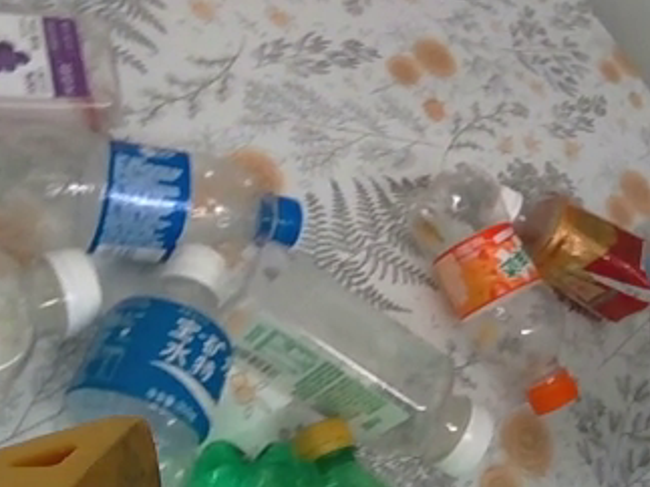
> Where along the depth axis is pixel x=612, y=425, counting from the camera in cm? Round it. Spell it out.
Fifty-four centimetres.
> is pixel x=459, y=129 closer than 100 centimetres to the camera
Yes.
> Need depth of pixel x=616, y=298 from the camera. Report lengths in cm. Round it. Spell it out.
Fifty-four centimetres.
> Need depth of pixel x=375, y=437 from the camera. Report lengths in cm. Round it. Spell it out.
Forty-four centimetres.
